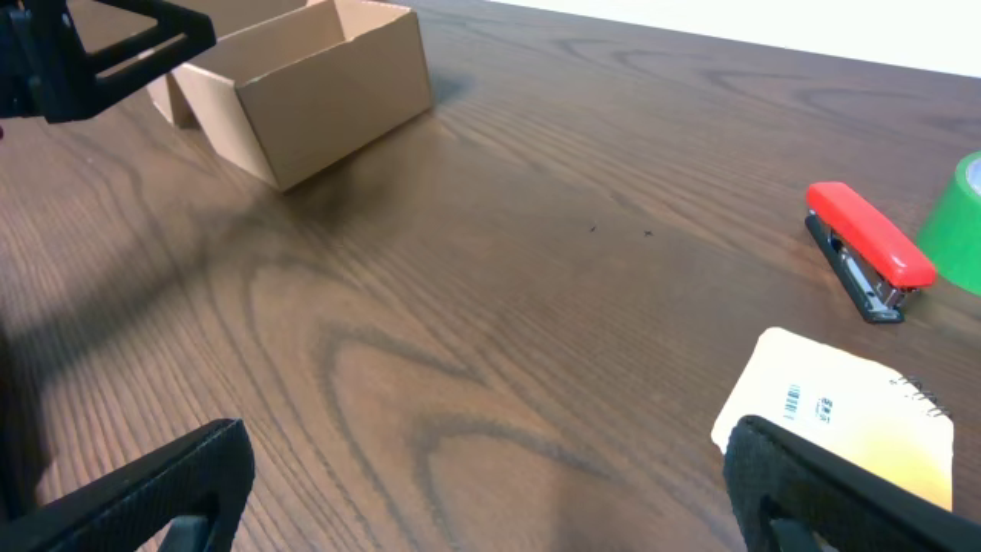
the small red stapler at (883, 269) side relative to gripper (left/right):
Right.
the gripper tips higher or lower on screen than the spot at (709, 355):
Lower.
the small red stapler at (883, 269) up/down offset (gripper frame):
Down by 1.3 inches.
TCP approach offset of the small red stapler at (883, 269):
6.6 inches.
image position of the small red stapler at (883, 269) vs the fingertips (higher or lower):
Higher.
